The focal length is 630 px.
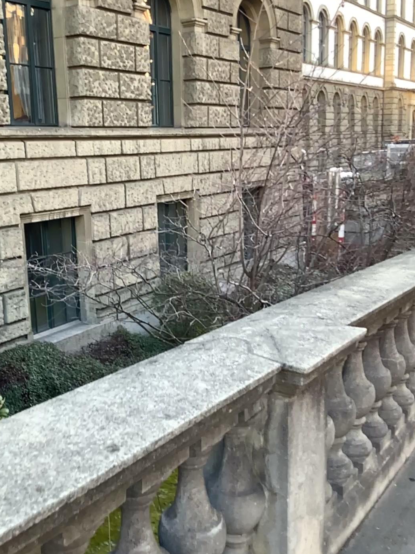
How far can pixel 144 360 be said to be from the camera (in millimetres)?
1778

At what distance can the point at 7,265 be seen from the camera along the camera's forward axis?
4.18m

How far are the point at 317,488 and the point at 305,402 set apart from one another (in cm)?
32

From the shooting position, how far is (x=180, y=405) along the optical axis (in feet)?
4.88

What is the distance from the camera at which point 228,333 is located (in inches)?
81.7

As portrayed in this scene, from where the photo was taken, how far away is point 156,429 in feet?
4.43

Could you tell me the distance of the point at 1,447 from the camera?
4.01ft

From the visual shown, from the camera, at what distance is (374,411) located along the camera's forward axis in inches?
124

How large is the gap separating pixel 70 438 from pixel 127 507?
359 millimetres

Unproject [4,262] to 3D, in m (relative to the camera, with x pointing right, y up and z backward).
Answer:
(-1.36, 0.10, -4.17)

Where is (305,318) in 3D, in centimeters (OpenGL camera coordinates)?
(35, -15, -227)

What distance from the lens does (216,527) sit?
1.96 metres

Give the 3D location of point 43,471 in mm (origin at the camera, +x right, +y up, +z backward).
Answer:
(-298, -352, -1146)

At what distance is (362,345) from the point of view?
294 centimetres
